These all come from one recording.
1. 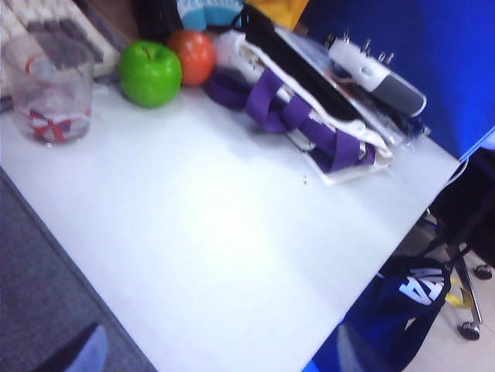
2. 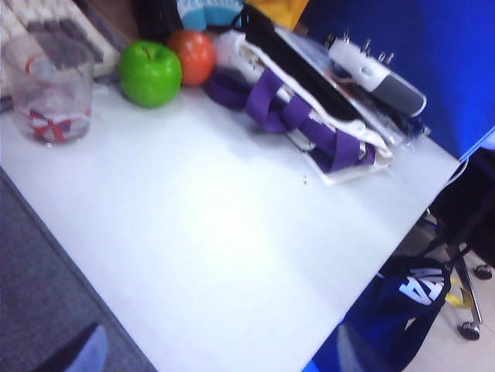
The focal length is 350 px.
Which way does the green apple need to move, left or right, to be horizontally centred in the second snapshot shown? right
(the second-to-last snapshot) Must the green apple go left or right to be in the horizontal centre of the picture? right
